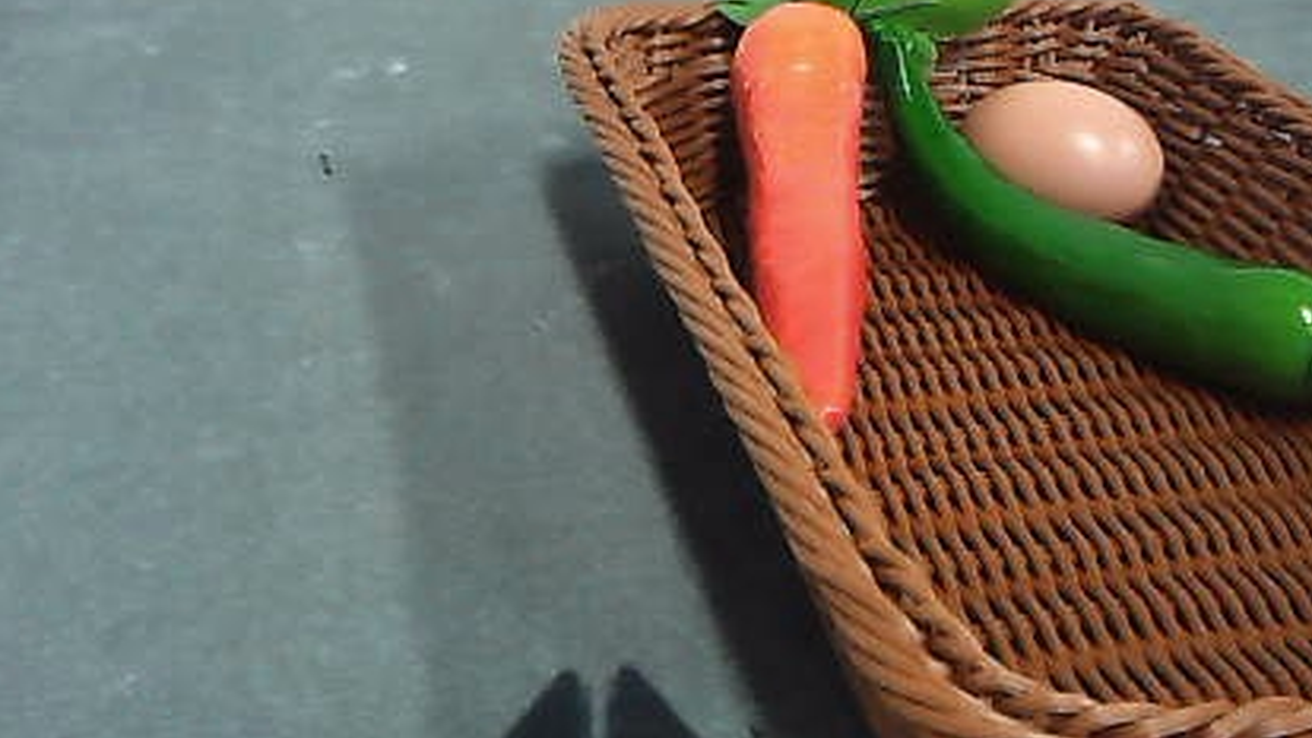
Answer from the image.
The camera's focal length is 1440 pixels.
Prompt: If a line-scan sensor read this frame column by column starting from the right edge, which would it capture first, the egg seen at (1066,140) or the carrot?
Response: The egg

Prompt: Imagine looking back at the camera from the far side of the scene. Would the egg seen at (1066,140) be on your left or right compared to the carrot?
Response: Left

